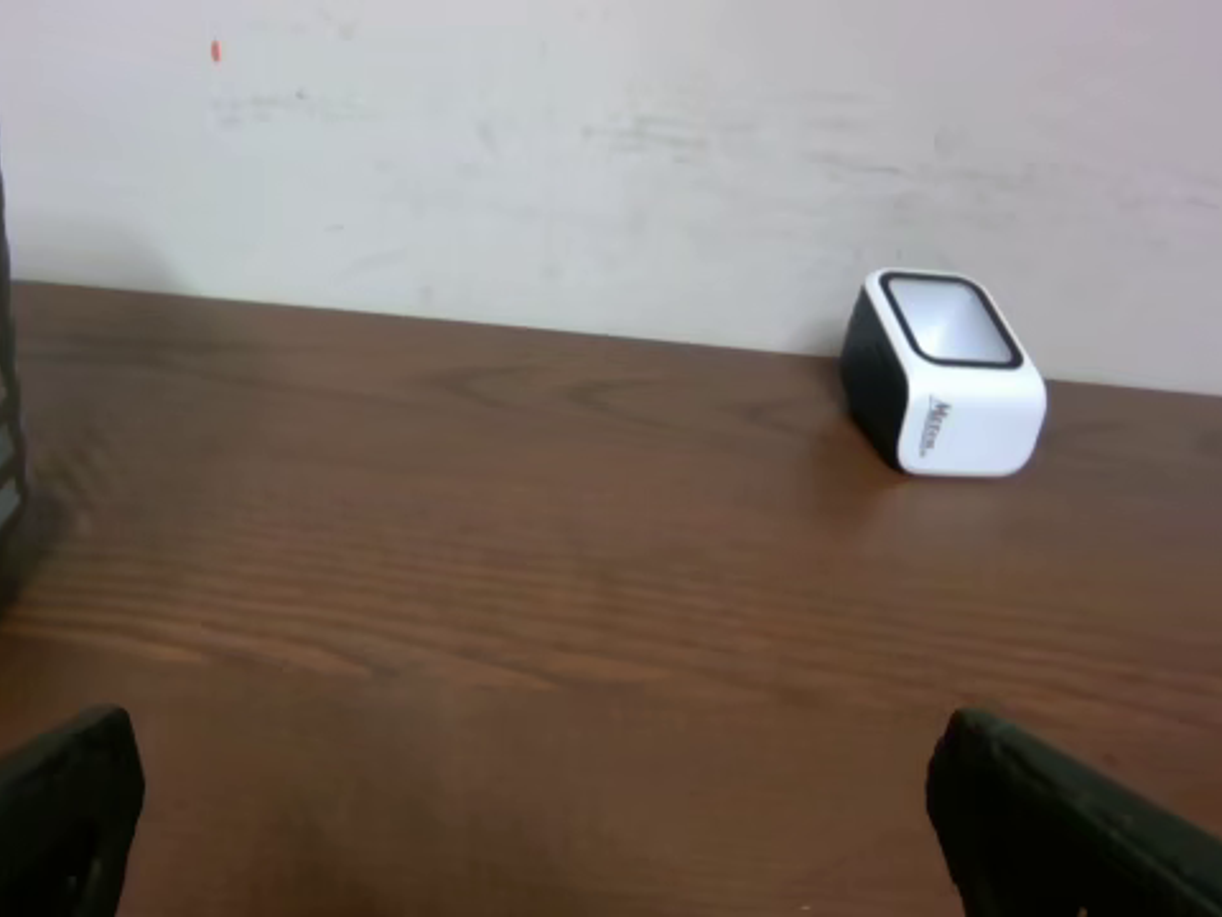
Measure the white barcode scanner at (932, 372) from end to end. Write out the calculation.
Real span ≈ 11.9 cm
Endpoints: (840, 365), (1043, 382)
Apparent span = √((1043 - 840)² + (382 - 365)²) = 204 px
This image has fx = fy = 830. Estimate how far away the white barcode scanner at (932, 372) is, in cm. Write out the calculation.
Distance = focal length × real span / apparent span = 830 × 11.9 / 204 = 48.4 cm
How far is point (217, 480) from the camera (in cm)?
41.8
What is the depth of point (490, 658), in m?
0.33
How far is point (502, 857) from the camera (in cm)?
26.0
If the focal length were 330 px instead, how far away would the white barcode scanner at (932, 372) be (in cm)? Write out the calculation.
Distance = focal length × real span / apparent span = 330 × 11.9 / 204 = 19.2 cm
